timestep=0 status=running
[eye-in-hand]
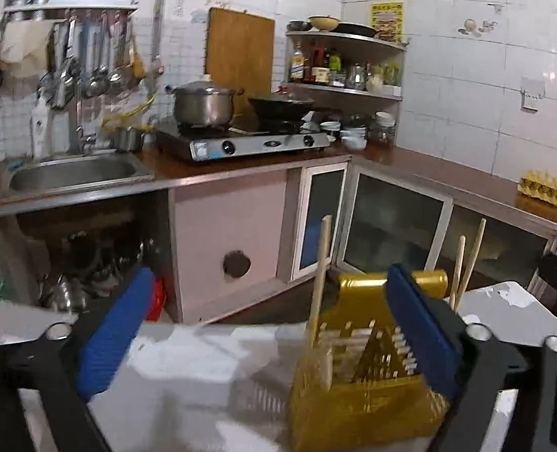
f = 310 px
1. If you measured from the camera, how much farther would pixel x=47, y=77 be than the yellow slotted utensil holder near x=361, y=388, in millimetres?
714
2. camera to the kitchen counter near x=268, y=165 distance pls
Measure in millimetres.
1155
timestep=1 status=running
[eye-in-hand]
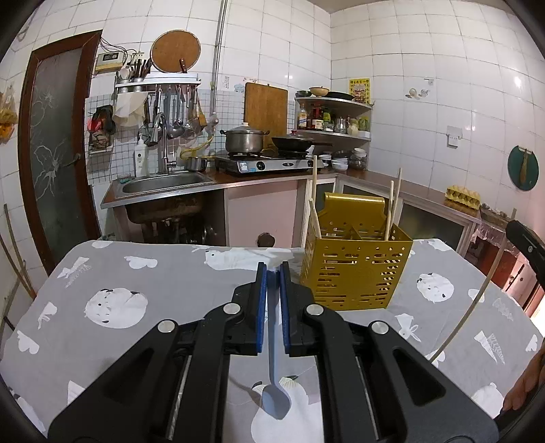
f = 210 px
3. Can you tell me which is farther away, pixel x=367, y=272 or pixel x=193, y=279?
pixel x=193, y=279
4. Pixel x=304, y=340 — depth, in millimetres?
67
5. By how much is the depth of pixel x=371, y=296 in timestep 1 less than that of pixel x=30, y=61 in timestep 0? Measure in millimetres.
465
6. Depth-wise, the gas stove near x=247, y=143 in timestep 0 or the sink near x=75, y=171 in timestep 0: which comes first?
sink
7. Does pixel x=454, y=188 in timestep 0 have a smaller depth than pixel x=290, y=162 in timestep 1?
yes
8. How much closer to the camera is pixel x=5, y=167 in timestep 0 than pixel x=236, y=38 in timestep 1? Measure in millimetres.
390
